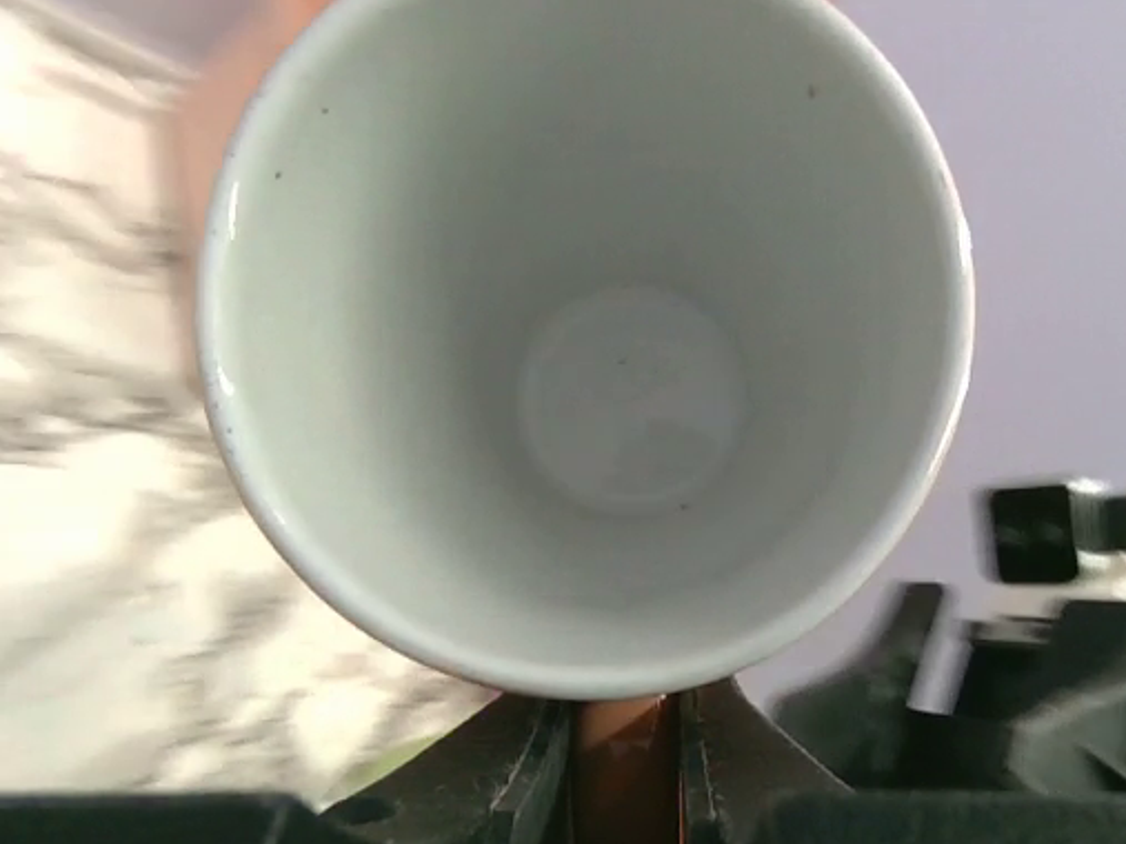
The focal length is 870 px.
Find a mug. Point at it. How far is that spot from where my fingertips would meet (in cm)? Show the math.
Where the fingertips would meet: at (634, 645), depth: about 14.9 cm
Mug: at (585, 280), depth: about 14.3 cm
Forward = object depth - fingertip depth = 14.3 - 14.9 = -0.6 cm
Right of the fingertips: about -0.8 cm
Down from the fingertips: about -6.1 cm
Total distance = sqrt(forward^2 + right^2 + down^2) = sqrt((-0.6)^2 + (-0.8)^2 + (-6.1)^2) = 6.2 cm
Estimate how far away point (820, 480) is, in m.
0.116
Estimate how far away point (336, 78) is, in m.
0.098
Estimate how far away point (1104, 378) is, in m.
0.700
